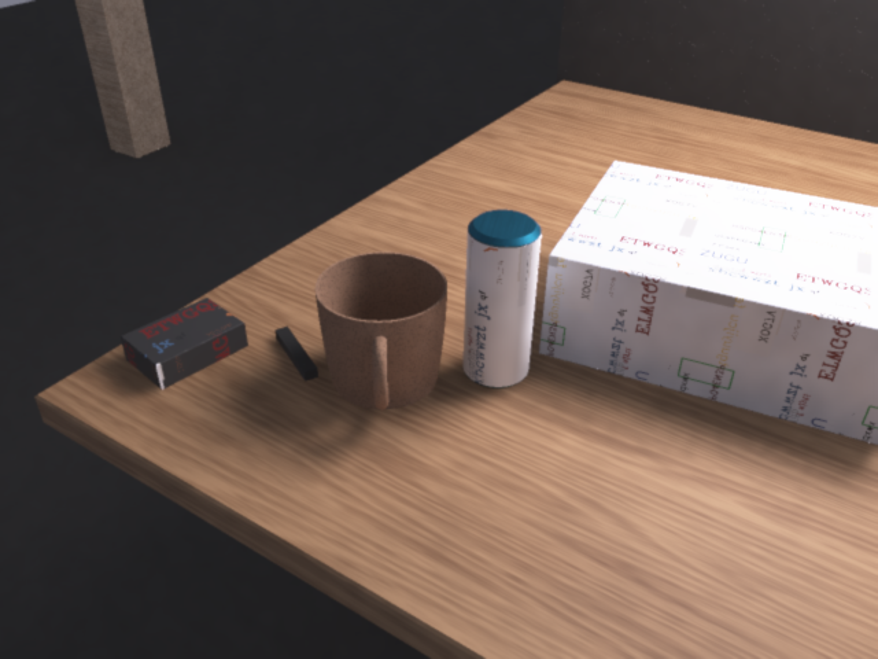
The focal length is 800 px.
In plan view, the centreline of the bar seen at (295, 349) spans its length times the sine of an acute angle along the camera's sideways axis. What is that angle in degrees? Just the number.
30
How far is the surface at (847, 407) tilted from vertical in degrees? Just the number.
0
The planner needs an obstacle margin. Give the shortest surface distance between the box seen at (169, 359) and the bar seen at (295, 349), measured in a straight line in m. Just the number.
0.024
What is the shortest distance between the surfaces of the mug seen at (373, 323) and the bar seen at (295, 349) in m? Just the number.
0.010
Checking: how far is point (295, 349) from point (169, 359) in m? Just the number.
0.098
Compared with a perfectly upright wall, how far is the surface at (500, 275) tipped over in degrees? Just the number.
0
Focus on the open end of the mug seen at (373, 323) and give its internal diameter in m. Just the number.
0.095
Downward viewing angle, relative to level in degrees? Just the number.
35
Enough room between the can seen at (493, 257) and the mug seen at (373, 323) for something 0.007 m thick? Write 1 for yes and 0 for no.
1
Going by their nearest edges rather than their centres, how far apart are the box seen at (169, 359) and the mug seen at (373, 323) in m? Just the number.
0.077
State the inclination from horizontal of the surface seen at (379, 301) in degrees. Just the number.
85
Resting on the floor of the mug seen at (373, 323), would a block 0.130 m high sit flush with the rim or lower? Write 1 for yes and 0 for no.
0
